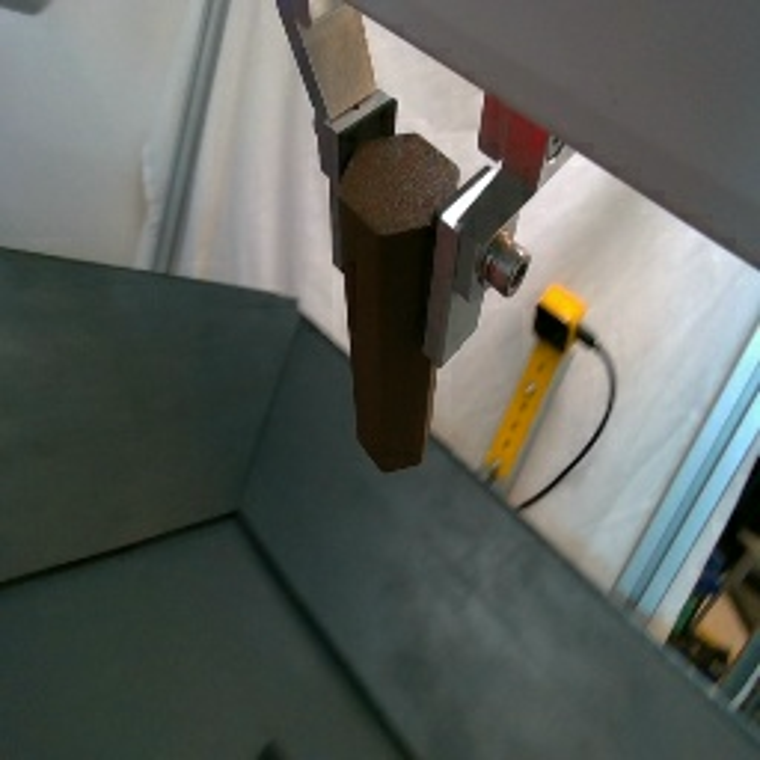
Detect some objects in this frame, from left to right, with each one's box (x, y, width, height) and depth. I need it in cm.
1. gray bin: [0, 252, 760, 508]; 47.7 cm
2. yellow metal bracket: [484, 285, 104, 196]; 47.9 cm

